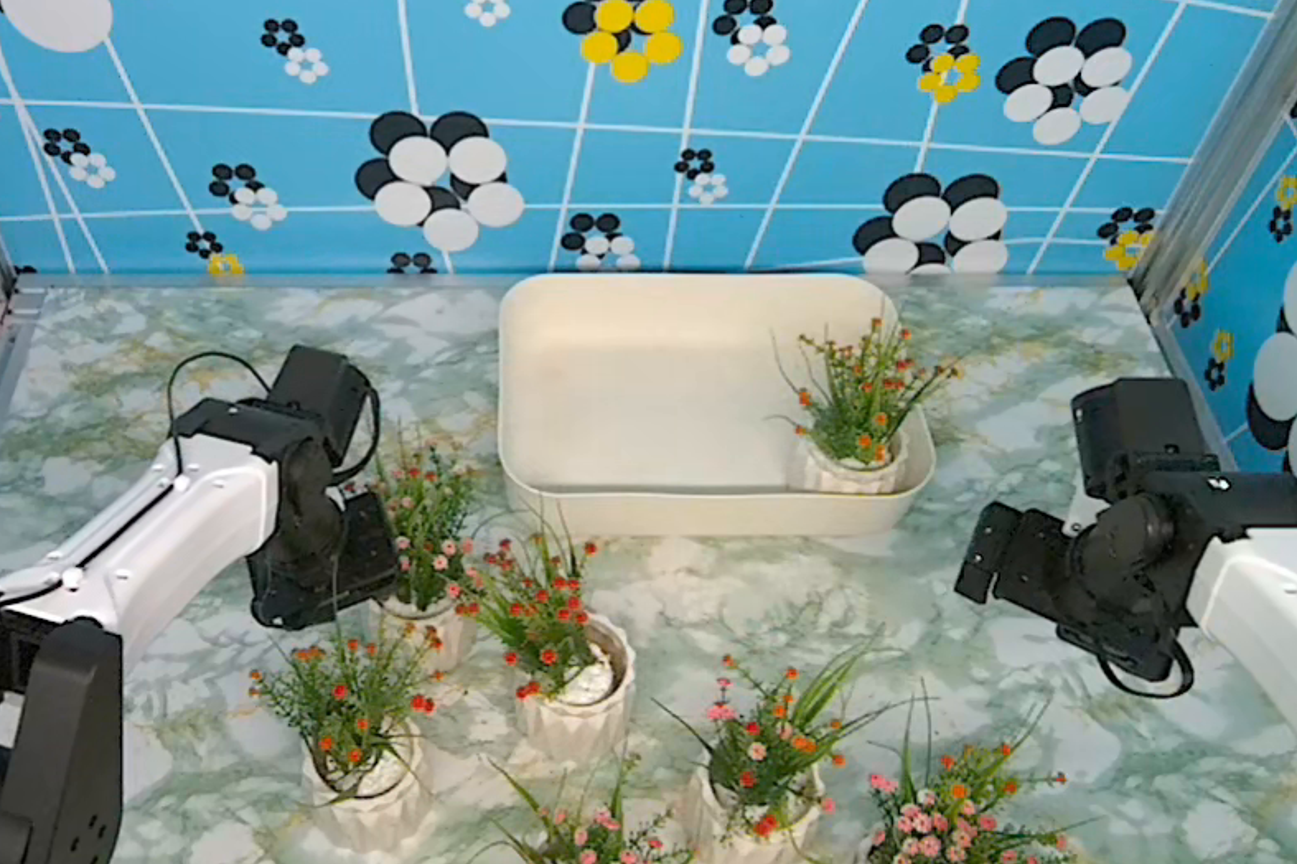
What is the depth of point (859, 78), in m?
1.09
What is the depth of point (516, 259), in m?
1.25
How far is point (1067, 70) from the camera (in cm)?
108.3
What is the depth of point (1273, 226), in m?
1.09
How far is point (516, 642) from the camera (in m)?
0.85
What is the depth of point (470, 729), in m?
0.93
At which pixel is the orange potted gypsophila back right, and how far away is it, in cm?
(856, 394), 99.7 cm
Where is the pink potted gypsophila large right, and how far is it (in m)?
(956, 863), 0.714 m
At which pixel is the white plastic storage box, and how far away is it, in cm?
(661, 408), 116.7 cm
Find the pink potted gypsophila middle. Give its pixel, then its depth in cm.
(760, 793), 78.3 cm
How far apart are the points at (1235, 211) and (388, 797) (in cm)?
94.0
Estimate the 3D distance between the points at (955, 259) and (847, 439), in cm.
40.1
